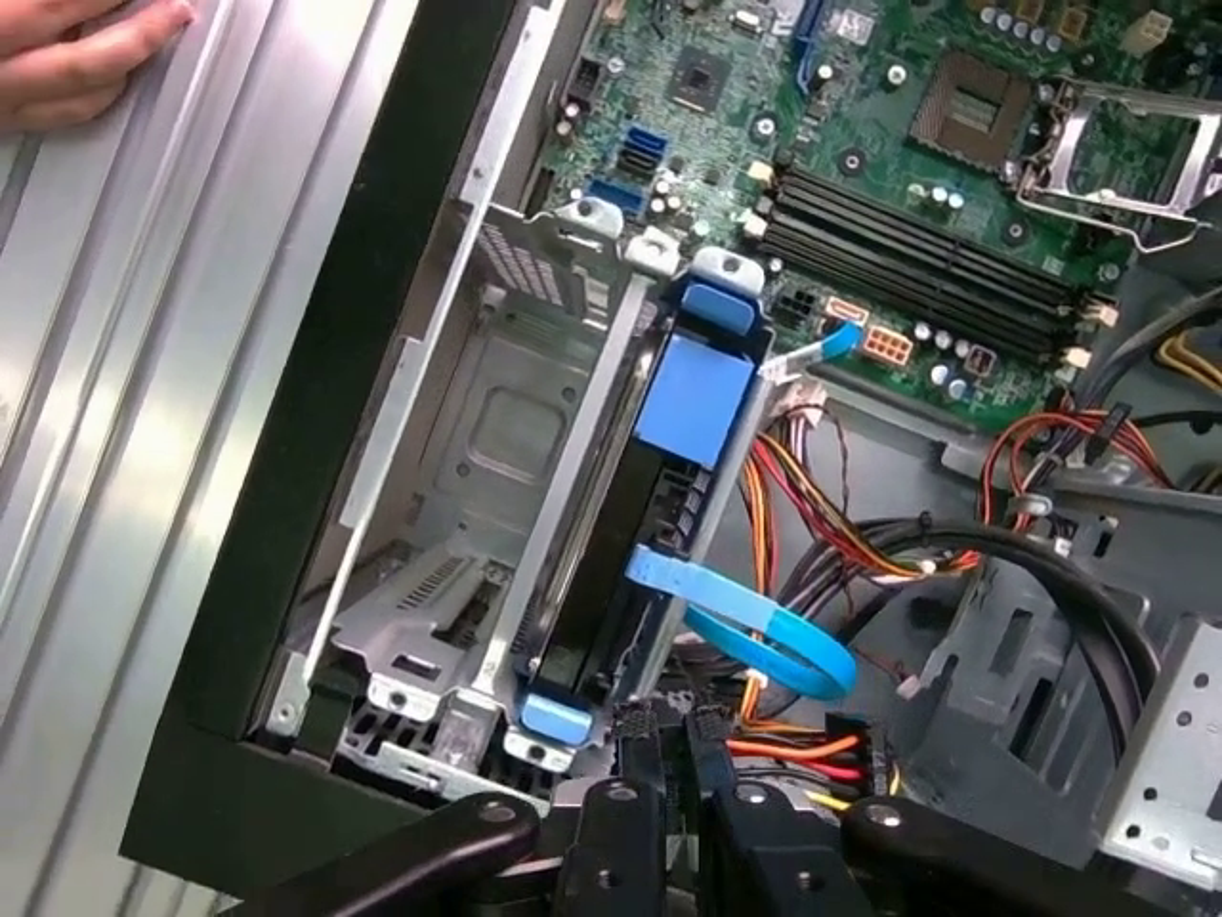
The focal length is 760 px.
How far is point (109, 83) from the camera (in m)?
0.310
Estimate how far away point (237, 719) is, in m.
0.166
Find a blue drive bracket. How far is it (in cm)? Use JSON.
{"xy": [722, 610], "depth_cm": 17.4}
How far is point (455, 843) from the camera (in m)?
0.099
